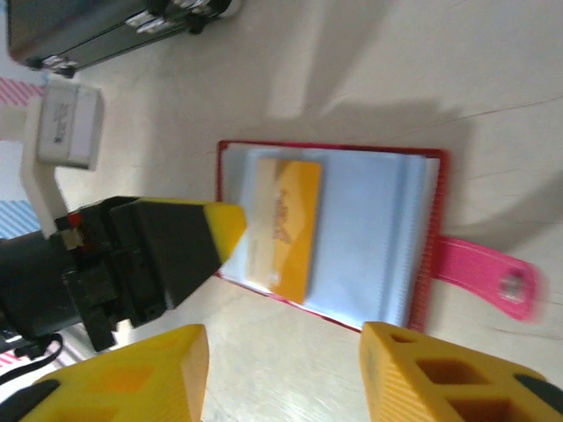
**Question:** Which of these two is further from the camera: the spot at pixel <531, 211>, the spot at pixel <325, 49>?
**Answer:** spot at pixel <325, 49>

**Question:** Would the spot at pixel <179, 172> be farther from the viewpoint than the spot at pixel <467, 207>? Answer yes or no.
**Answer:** Yes.

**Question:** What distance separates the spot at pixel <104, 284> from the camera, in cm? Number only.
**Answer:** 15.9

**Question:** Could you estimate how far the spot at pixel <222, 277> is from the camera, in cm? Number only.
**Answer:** 26.6

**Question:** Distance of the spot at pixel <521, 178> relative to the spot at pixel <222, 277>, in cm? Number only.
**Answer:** 20.0

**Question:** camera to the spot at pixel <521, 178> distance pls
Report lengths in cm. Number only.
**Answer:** 14.9

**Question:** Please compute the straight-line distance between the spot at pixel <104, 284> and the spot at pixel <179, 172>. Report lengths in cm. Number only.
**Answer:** 15.3

